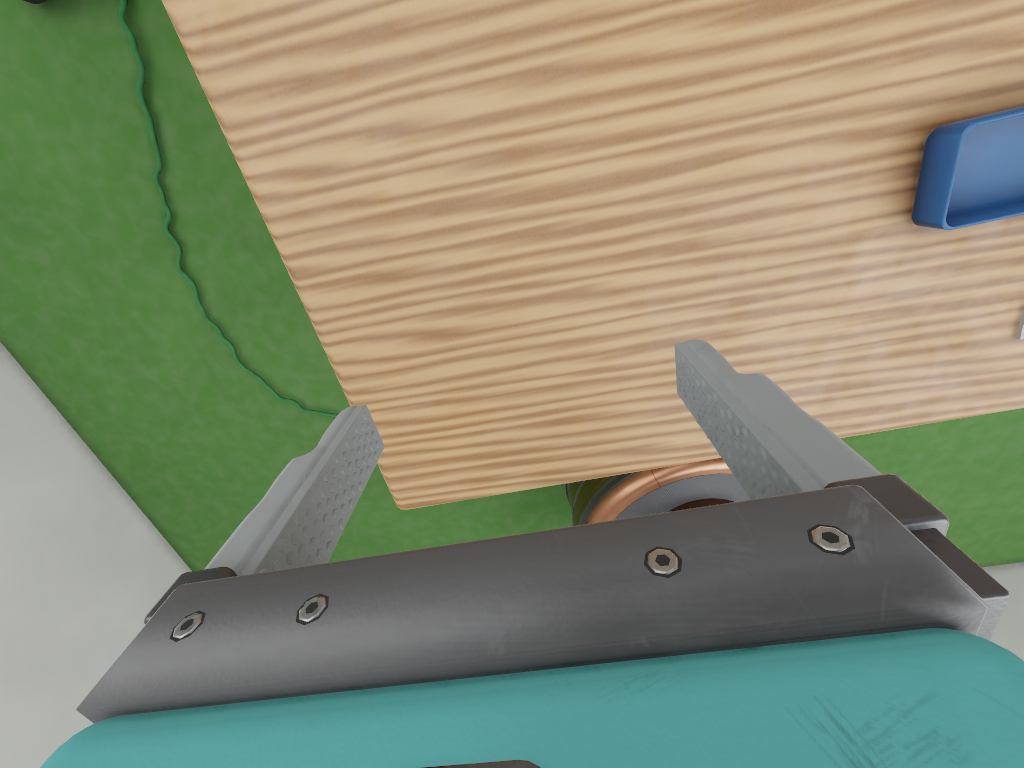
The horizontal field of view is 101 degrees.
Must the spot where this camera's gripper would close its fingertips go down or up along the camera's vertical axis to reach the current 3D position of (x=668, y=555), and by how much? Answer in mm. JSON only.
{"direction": "down", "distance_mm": 18}

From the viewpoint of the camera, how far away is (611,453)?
0.509 m

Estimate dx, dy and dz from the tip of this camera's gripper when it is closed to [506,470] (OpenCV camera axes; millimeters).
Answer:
(-9, 103, 371)

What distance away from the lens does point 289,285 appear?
117.0 cm

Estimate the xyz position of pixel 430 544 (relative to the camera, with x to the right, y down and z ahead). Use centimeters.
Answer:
(-31.6, 62.3, 162.5)

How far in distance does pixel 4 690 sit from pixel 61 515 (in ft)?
1.508

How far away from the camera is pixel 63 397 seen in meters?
1.350

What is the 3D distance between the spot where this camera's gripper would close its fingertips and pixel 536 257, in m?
0.283

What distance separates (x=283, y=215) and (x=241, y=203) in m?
0.891

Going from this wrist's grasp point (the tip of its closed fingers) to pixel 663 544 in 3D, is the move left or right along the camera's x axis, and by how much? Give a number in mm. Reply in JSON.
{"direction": "right", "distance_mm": 18}

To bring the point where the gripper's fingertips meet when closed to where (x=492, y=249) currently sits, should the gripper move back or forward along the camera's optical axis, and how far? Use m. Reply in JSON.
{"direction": "forward", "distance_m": 0.249}

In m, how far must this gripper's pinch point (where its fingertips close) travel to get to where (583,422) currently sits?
0.349

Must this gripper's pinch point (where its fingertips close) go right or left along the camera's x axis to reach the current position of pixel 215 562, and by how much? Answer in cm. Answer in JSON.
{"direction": "left", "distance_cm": 7.0}

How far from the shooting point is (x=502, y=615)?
5.4cm

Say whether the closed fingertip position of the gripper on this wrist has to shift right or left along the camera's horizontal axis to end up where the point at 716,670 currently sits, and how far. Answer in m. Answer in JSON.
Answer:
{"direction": "right", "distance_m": 0.018}

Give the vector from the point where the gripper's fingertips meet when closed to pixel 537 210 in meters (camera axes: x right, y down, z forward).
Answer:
(0.021, -0.165, 0.233)

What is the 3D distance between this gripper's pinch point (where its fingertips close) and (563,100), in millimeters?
311

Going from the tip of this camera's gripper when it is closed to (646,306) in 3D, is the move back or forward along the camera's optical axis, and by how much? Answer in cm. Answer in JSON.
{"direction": "forward", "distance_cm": 27.2}

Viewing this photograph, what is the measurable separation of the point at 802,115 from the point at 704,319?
18.3 cm

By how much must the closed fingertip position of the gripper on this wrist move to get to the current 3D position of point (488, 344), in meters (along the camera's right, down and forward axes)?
(-0.028, -0.047, 0.294)
